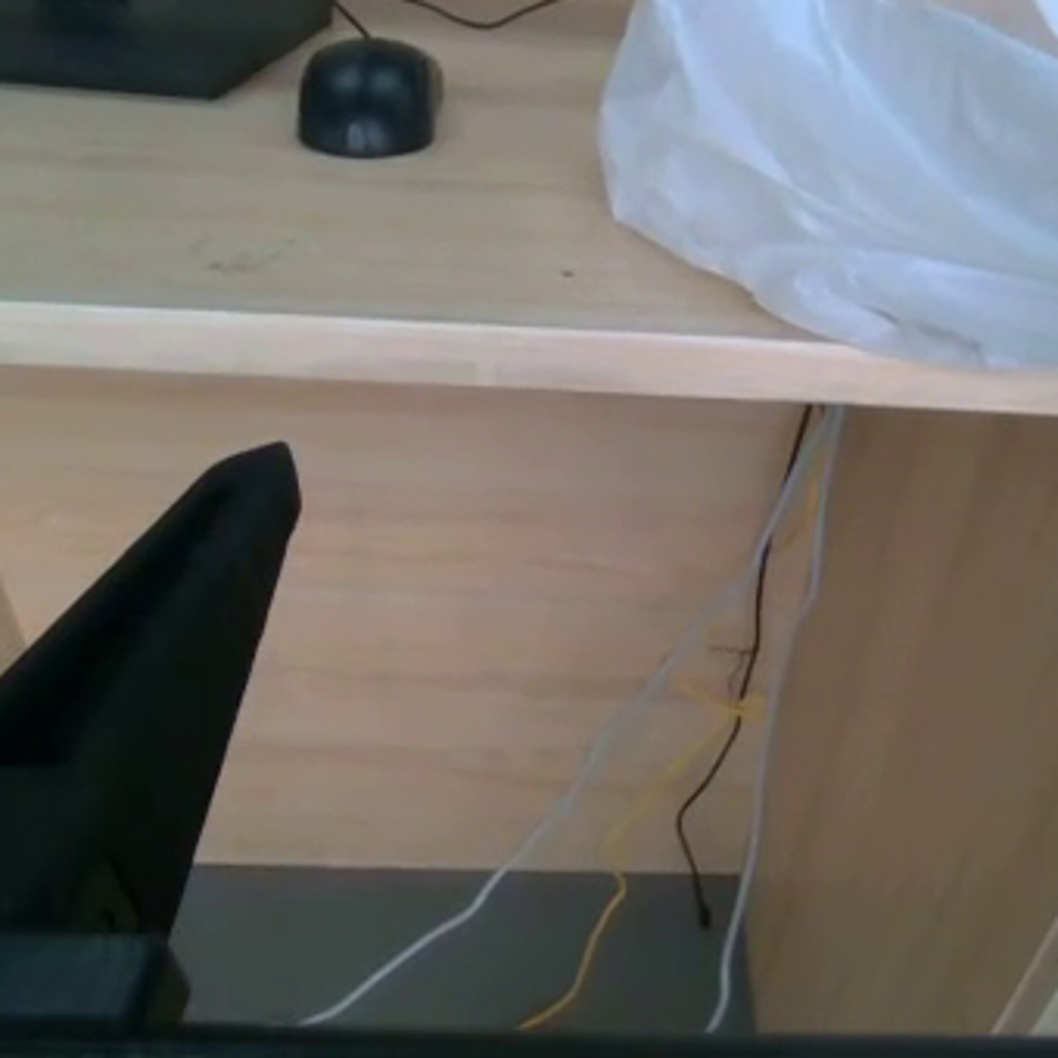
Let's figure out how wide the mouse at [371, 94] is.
About 5.1cm across.
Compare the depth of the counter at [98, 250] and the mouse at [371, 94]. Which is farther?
It would be the mouse.
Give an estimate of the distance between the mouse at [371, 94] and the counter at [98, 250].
roughly 12.5cm
